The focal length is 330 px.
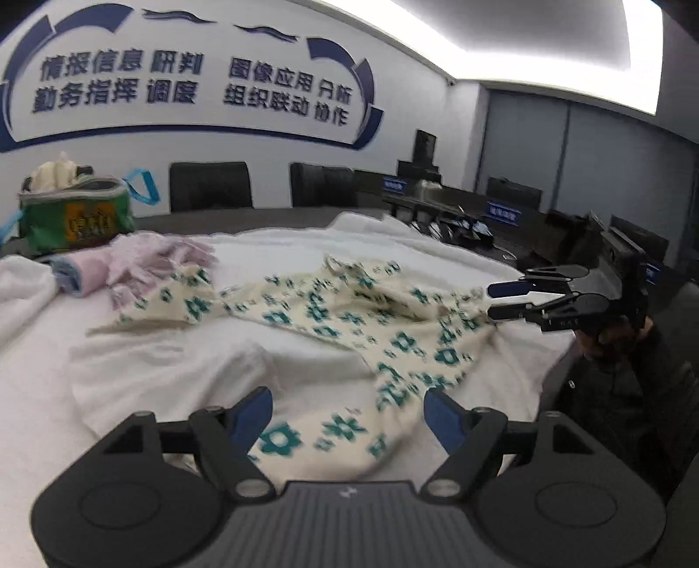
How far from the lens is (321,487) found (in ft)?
0.195

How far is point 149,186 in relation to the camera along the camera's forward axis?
67.4 cm

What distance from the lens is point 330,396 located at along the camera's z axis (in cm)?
26.4

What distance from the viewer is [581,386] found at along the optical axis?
0.319 m

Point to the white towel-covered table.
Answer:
(174,349)

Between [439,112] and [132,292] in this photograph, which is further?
[439,112]

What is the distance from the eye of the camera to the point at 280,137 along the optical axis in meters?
2.527

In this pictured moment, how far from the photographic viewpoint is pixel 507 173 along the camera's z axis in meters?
3.513

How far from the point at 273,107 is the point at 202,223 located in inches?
87.52

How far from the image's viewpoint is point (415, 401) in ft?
0.887

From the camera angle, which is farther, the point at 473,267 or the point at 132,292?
the point at 473,267

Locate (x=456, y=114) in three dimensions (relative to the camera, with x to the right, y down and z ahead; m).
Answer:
(1.410, -2.651, 3.490)

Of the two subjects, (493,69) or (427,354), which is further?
(493,69)

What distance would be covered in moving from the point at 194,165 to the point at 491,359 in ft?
5.654

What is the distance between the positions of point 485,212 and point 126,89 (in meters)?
2.880

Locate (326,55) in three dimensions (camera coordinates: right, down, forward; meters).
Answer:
(-0.218, -2.464, 2.321)

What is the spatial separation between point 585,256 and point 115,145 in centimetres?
274.1

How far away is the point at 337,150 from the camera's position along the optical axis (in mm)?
2931
